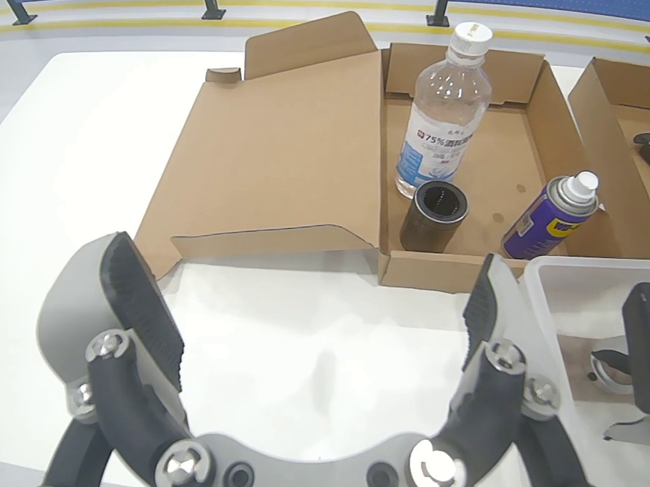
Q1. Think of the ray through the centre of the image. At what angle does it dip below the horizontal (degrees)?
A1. 60

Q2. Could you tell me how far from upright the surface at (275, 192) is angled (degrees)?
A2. 74

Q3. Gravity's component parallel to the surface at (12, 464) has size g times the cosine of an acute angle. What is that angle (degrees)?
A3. 90

